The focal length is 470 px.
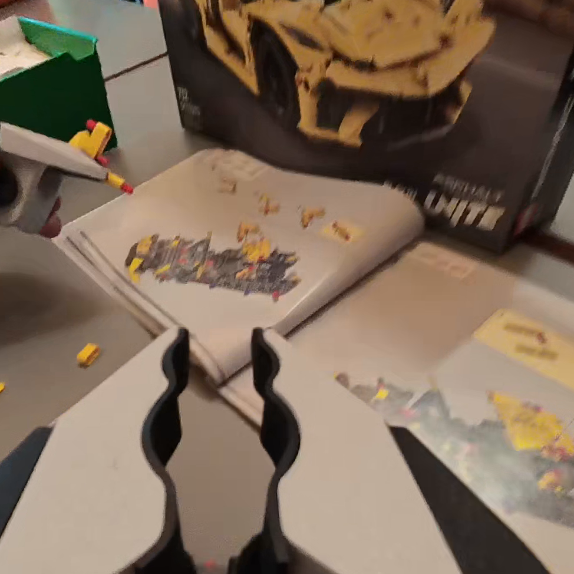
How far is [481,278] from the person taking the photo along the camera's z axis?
13.29 inches

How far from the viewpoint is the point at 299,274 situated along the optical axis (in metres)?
0.33

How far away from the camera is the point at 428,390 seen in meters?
0.27

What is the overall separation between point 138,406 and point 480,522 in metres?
0.07

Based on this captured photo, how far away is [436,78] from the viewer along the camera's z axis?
33.7 cm

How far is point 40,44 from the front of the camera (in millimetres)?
613

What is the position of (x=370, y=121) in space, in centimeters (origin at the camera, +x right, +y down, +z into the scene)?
(5.5, -11.1, 38.6)

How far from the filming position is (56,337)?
0.33m

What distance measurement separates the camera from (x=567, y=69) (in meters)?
0.29

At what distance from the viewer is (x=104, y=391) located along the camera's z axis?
9.8cm

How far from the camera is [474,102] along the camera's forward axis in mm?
326

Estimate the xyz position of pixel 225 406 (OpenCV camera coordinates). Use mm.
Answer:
(-38, 74, 274)

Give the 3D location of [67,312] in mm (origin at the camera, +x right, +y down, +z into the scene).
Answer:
(-172, 23, 353)
